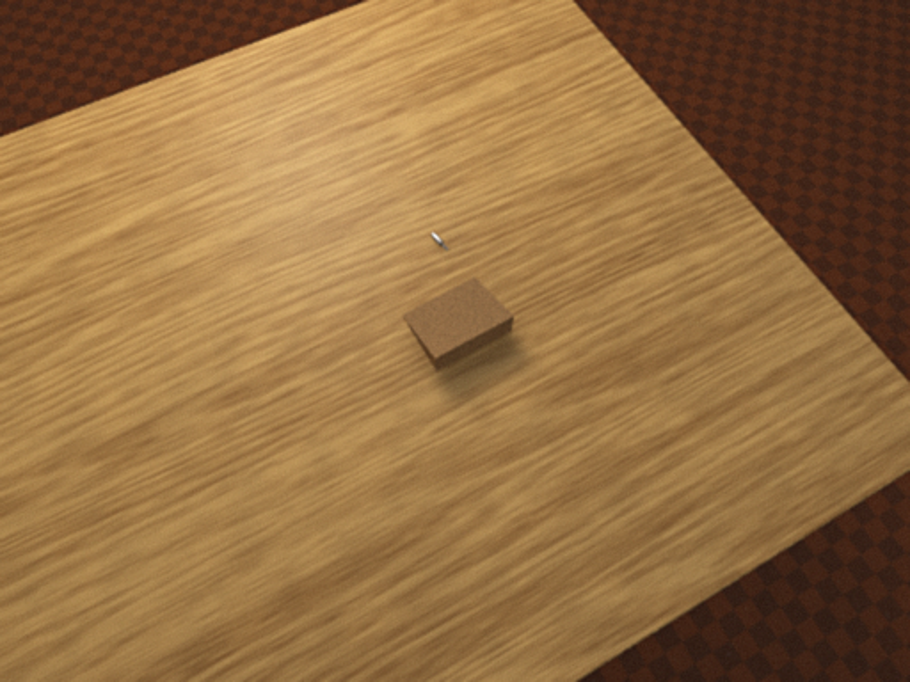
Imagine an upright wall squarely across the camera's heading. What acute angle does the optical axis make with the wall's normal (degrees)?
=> 66
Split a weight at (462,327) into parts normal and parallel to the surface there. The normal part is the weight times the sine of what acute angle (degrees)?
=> 65
